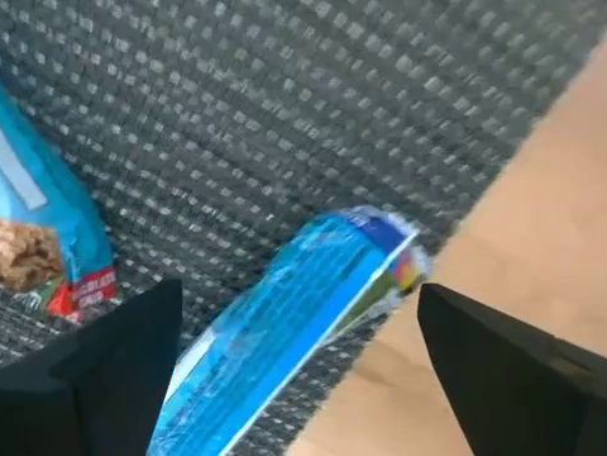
Pixel (149, 53) — depth? around 11.3 centimetres
What depth would a depth sensor at the camera report for pixel (577, 195)? around 13.6 centimetres
So how far is pixel (106, 119) from pixel (412, 324)? around 12.1 centimetres
What's the range from the camera to pixel (462, 136)? around 12.7 centimetres
Does pixel (412, 324) appear deeper in the image than pixel (306, 80)? yes
